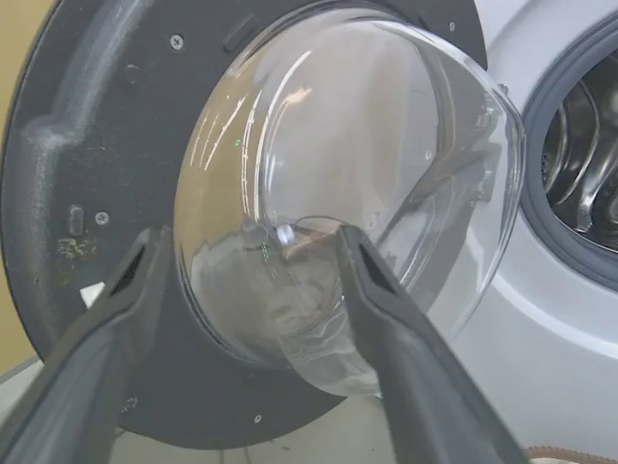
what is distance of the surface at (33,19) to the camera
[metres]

I'd say 0.613 metres.

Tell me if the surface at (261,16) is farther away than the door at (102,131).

Yes

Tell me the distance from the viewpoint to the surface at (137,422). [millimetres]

About 284 millimetres from the camera.

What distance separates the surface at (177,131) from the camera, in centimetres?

Roughly 24.0 centimetres from the viewpoint.

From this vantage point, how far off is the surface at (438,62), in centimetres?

Estimated at 29.3 centimetres.

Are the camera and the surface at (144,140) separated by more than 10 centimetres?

Yes

